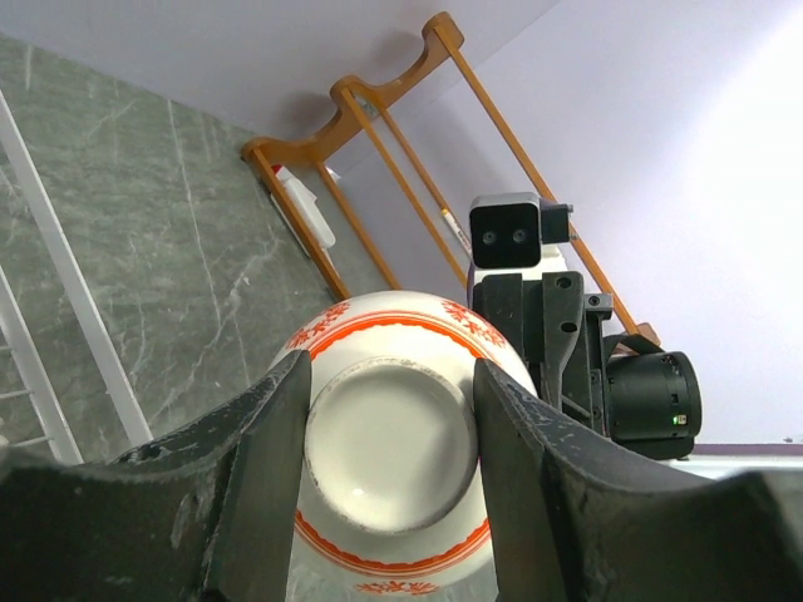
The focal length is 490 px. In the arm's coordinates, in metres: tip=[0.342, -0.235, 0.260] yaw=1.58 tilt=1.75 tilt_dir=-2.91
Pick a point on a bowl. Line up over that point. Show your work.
Bowl: at (392, 519)
Where the gripper would land: (404, 366)
Offset right in the image ~ 0.016 m, after correcting for the viewing angle (in raw pixels, the point is left of the landing spot)
Offset up in the image ~ -0.036 m
Image right, in the arm's axes = (cos(yaw), sin(yaw)) = (cos(1.58), sin(1.58)) = (-0.009, 1.000)
Image up, in the arm's axes = (-sin(yaw), cos(yaw)) = (-1.000, -0.009)
Move = offset right * image right + offset up * image up = 0.016 * (-0.009, 1.000) + (-0.036) * (-1.000, -0.009) = (0.036, 0.016) m
Goal = tip + move = (0.342, -0.235) + (0.036, 0.016) = (0.378, -0.219) m
Distance to move = sqrt(0.036**2 + 0.016**2) = 0.039 m
Lined up before moving (within 0.02 m)? 0.039 >= 0.02, so no
